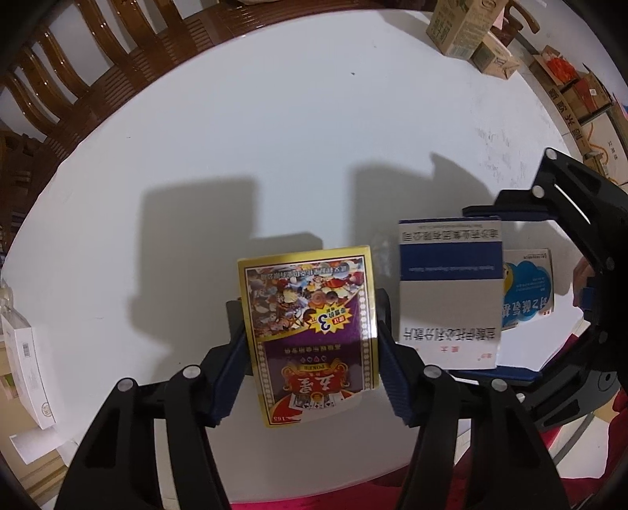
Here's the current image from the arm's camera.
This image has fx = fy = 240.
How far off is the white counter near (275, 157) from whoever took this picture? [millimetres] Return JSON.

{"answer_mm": 162}

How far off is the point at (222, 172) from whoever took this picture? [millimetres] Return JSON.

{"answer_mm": 162}

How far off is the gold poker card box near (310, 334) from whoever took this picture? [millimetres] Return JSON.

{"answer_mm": 97}

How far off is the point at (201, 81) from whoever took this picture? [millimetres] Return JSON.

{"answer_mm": 168}

